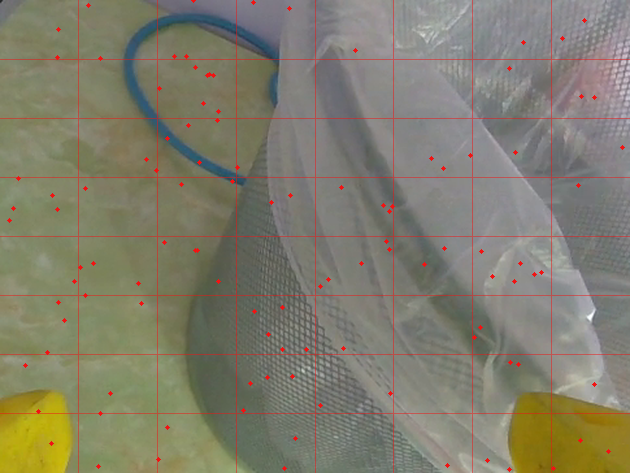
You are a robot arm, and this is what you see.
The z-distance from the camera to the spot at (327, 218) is 0.132 metres.
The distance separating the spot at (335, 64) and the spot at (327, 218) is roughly 0.039 metres.
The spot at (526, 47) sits 0.293 metres from the camera.
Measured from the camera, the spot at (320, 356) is 0.204 metres away.
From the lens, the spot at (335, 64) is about 0.129 metres away.
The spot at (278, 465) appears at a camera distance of 0.295 metres.
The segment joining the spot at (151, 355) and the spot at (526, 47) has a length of 0.307 metres.
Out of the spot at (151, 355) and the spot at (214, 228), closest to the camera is the spot at (151, 355).
